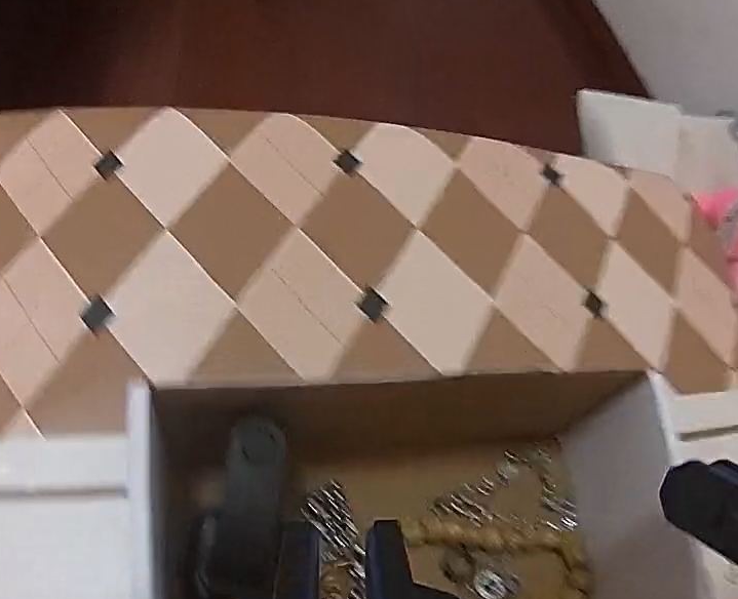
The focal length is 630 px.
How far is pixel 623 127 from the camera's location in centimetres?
80.6

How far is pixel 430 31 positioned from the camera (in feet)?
3.867

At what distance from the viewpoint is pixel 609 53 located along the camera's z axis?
1230 mm

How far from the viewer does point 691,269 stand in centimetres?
35.5

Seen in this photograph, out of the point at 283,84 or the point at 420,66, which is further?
the point at 420,66

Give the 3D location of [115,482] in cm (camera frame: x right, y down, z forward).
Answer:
(-9.7, 6.8, 21.9)

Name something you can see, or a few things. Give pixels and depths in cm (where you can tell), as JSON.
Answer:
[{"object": "white cardboard box", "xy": [143, 530], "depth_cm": 14.9}, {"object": "black band", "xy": [254, 489]}, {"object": "wooden bead bracelet", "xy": [536, 582]}]

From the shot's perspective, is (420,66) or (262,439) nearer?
(262,439)

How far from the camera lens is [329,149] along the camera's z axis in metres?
0.326

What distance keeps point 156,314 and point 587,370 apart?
0.174 meters

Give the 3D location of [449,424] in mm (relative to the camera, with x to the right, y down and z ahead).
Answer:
(30, 46, 232)

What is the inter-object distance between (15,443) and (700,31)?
1176mm

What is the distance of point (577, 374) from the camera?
0.207 meters

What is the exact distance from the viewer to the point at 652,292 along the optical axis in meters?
0.335

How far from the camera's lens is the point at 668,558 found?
0.638 feet

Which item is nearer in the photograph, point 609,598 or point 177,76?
point 609,598

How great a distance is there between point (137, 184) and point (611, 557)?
0.272 metres

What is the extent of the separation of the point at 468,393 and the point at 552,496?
8.5 centimetres
